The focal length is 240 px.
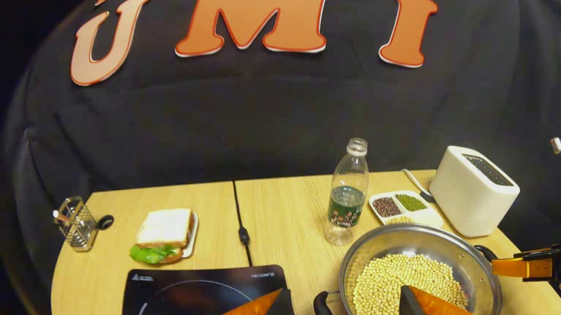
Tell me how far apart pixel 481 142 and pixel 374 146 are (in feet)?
1.355

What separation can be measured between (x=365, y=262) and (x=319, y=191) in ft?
0.751

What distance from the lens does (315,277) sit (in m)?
0.287

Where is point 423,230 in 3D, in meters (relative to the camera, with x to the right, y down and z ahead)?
(0.225, 0.130, 0.304)

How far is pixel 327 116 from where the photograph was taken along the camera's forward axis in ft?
1.807

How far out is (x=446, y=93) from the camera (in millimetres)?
489

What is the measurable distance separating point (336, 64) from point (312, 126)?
18.1 cm

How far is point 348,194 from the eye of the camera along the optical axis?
295 mm

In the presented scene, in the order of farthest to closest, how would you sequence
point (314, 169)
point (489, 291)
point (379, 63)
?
point (314, 169) > point (379, 63) > point (489, 291)

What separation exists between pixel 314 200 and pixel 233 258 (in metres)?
0.214

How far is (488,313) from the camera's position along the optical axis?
14.3cm

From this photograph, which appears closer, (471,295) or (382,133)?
(471,295)

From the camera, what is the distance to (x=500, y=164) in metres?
0.549

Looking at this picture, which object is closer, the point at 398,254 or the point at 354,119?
the point at 398,254

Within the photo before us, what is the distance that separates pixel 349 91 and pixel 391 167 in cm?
30.0

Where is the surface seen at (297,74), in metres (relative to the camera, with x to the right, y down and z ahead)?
(0.028, -0.209, 0.492)

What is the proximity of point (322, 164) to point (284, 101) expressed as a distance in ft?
0.746

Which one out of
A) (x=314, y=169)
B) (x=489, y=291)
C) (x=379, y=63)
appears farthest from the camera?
(x=314, y=169)

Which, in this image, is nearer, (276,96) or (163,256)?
(163,256)

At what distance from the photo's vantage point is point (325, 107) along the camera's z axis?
53.7cm

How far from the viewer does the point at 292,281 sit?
0.914ft

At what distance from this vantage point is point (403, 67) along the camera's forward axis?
462mm

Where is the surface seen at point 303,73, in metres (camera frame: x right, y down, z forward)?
(0.042, -0.213, 0.490)
